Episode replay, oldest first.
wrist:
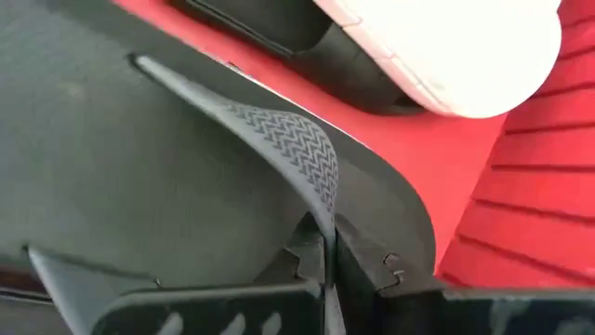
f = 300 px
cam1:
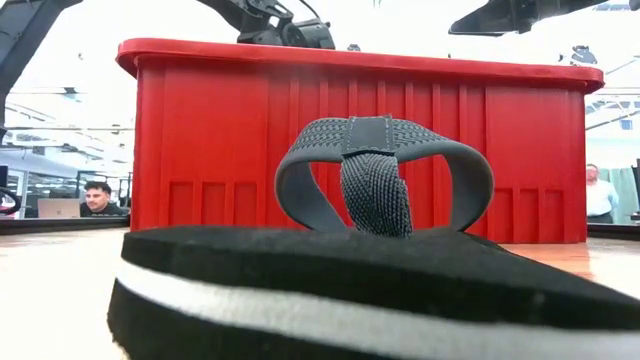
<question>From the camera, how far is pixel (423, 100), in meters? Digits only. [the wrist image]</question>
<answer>0.176</answer>
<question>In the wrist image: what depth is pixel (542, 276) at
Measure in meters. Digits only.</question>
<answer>0.166</answer>
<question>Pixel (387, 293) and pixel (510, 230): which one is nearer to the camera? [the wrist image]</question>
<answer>pixel (387, 293)</answer>
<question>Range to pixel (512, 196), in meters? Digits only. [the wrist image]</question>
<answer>0.205</answer>
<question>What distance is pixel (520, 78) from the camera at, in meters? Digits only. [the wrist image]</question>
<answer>0.181</answer>
